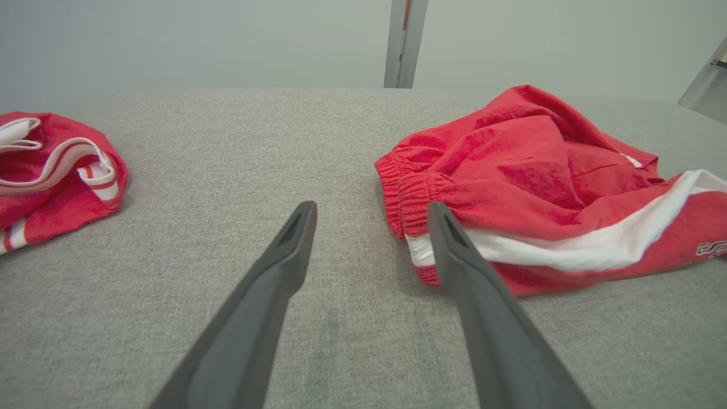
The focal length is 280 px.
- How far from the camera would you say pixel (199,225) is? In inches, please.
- ~7in
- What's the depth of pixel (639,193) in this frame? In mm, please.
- ~183mm
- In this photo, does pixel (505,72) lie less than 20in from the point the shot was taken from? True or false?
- False
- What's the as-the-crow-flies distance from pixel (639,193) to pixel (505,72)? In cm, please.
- ~61cm
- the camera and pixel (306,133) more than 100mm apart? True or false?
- True
